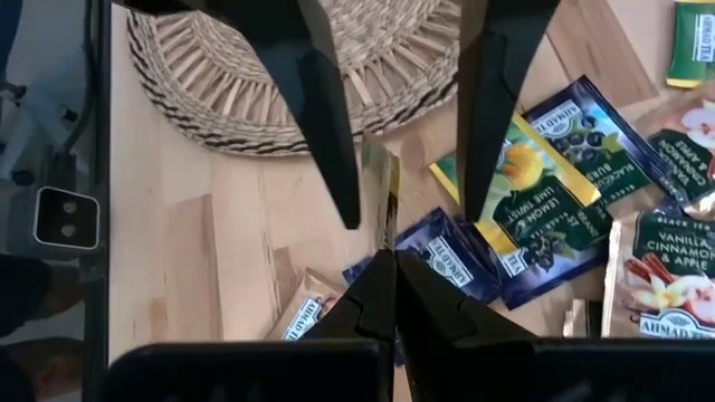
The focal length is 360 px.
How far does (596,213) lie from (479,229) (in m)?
0.062

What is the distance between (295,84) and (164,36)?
0.926 feet

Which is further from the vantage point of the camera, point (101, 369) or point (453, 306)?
point (101, 369)

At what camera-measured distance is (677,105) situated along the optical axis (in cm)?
20.6

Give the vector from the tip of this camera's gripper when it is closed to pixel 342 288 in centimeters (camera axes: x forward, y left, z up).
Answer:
(11.3, 2.2, -3.5)

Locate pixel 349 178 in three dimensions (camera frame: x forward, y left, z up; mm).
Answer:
(104, 4, 7)

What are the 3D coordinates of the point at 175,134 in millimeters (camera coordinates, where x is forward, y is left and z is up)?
(285, 146, 52)

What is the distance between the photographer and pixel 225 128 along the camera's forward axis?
0.878 feet

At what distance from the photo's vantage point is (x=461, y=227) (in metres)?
0.215

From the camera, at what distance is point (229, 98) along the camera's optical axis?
0.899 ft

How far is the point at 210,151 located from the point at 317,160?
200 millimetres

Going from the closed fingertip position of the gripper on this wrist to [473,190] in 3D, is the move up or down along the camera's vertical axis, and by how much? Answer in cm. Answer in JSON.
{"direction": "up", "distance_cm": 2.2}

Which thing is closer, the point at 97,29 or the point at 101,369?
the point at 101,369

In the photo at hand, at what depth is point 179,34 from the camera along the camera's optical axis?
304 millimetres

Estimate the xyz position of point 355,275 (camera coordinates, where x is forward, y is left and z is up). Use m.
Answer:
(0.222, 0.004, -0.045)

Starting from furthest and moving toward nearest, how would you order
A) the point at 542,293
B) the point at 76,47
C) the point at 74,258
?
1. the point at 76,47
2. the point at 74,258
3. the point at 542,293

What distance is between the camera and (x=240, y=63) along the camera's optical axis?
0.919ft

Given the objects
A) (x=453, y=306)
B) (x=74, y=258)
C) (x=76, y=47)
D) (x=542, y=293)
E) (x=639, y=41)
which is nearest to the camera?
(x=453, y=306)

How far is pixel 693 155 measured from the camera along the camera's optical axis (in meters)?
0.196

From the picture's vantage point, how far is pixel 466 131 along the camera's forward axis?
0.097 metres

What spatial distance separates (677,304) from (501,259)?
83mm

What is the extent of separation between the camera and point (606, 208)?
199 mm

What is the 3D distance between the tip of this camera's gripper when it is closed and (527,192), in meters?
0.132

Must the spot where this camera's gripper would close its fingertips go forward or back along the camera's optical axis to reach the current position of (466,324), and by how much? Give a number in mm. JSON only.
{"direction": "back", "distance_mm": 47}

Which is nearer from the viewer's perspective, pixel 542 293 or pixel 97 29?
pixel 542 293

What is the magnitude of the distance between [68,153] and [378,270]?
0.308 meters

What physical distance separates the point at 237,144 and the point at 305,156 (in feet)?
0.169
